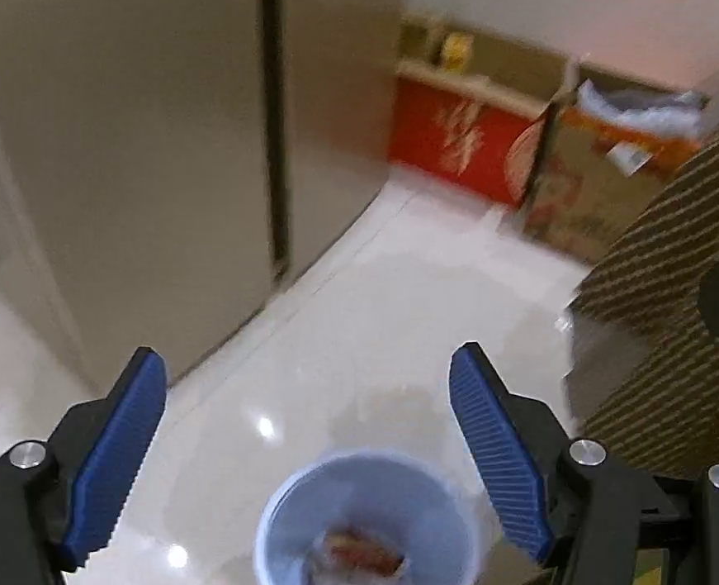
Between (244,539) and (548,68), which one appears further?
(548,68)

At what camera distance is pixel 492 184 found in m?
1.352

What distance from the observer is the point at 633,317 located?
412mm

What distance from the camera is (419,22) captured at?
3.915 ft

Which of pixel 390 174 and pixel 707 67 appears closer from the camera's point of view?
pixel 707 67

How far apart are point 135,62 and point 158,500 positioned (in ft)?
2.198

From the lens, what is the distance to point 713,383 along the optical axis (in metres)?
0.248

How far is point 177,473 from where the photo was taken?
0.794 m

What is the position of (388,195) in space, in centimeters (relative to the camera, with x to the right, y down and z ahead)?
(8.1, -26.4, 138.0)

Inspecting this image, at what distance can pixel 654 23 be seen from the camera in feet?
3.338

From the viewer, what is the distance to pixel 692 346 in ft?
0.862

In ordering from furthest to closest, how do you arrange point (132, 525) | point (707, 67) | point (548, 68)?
point (548, 68)
point (707, 67)
point (132, 525)

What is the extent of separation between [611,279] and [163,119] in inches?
21.97

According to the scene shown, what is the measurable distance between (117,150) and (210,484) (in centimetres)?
55.3

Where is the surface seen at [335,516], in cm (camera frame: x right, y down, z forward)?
(-2.8, 32.0, 67.9)

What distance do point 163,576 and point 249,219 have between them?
0.629m

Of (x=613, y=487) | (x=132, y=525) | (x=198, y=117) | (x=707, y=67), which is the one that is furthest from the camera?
(x=707, y=67)

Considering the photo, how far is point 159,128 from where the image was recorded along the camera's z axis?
601mm

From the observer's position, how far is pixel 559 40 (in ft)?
3.931

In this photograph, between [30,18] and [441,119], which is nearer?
[30,18]

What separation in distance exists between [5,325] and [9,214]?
58.8cm

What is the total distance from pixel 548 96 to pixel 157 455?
1.293 metres

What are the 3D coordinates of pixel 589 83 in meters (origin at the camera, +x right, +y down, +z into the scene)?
(0.563, -0.474, 1.055)
